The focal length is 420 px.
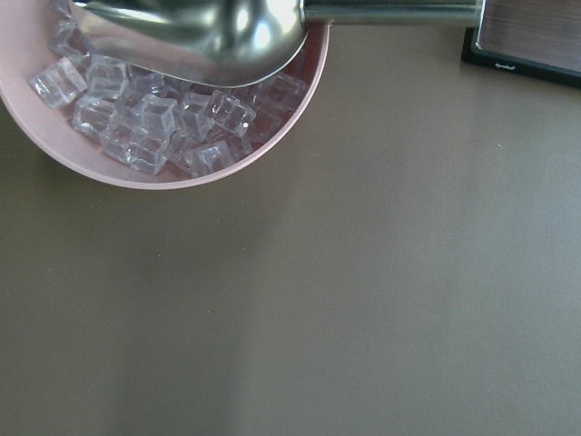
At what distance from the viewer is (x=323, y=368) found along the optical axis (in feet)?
1.051

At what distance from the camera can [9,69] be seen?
0.817ft

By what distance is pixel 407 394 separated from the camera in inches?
12.59

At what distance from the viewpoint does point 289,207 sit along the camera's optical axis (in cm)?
33.1

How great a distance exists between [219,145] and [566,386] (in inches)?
12.59

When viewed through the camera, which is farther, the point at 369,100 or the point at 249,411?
the point at 369,100

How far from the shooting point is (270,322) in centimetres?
32.2

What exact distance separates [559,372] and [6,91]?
42.7 cm

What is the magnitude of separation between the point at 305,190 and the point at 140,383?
193 millimetres

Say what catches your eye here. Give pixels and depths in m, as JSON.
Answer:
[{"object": "metal scoop", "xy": [201, 37], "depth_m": 0.235}]

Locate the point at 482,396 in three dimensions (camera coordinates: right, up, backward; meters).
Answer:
(0.146, -0.138, -0.321)

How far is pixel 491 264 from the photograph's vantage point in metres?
0.331

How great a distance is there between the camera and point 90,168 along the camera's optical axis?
0.247 metres

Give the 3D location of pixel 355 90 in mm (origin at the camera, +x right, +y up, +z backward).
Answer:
(52, 103, -341)

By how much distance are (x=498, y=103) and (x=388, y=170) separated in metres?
0.108

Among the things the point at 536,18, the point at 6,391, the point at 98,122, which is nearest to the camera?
the point at 98,122

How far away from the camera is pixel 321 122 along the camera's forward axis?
33.8cm

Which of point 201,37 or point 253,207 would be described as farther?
point 253,207
